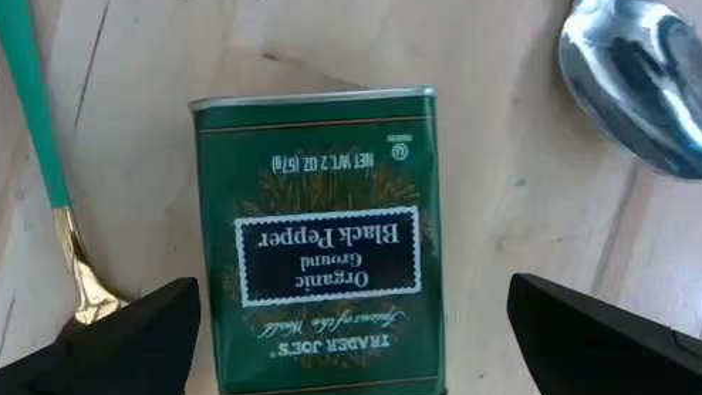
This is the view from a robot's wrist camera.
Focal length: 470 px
Question: How far left/right must the TCP travel to sit in line with the wooden-handled silver spoon at (651, 68), in centimetres? Answer in JSON. Use signs: + is left.
Answer: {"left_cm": -8.0}

Question: Report fingertip-to-green black-pepper tin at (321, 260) range. Use centimetres. Answer in JSON.
Answer: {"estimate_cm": 1.4}

Question: Distance of the green-handled gold spoon at (26, 98) from the gripper fingertips, in centimetres? Answer in JSON.
Answer: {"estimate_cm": 10.7}

Question: From the camera, how far is the wooden-handled silver spoon at (651, 68), in centimetres? Answer in JSON.
Answer: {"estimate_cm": 12.6}

